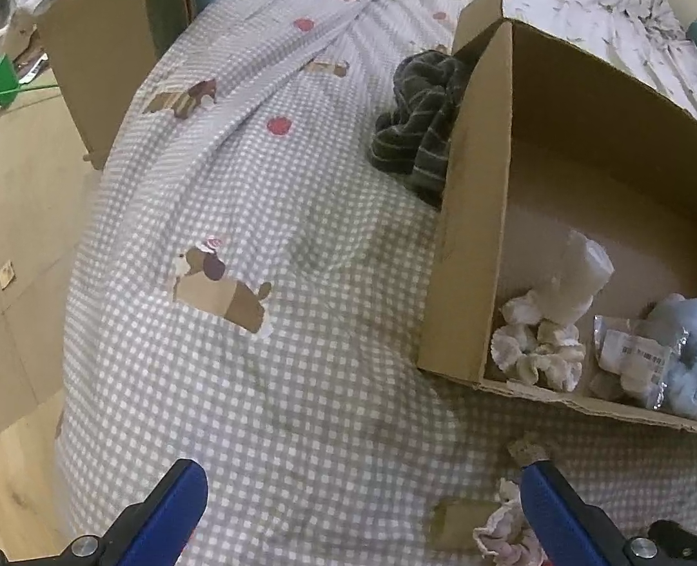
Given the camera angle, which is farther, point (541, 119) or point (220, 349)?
point (541, 119)

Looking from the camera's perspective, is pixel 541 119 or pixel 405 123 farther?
pixel 405 123

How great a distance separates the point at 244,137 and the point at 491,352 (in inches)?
9.66

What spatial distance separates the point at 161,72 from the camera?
358 millimetres

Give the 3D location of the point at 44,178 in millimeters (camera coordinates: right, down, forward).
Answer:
(-943, -375, 949)

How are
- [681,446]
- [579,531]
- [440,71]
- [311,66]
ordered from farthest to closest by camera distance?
1. [311,66]
2. [440,71]
3. [681,446]
4. [579,531]

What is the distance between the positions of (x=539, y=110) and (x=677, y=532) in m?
0.284

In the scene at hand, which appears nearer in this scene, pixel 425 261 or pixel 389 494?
pixel 389 494

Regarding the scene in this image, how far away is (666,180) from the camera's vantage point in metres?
0.230

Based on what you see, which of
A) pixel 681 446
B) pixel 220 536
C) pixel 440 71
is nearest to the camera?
pixel 220 536

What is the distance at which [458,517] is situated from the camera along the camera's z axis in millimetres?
167

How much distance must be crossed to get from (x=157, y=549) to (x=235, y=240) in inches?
7.99

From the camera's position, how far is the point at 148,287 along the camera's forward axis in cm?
23.3

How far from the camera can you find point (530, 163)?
0.845ft

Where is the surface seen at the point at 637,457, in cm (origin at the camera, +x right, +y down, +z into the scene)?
(18.8, 10.5, 18.8)

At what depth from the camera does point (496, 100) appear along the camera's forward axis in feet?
0.540

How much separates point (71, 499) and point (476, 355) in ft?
0.757

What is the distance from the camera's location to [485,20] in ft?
0.656

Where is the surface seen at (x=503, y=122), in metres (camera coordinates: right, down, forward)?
(0.065, -0.072, 0.153)

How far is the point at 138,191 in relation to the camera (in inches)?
11.25

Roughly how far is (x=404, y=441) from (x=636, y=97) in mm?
241

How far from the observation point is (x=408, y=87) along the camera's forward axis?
0.933ft

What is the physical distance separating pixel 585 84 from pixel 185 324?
0.274 metres
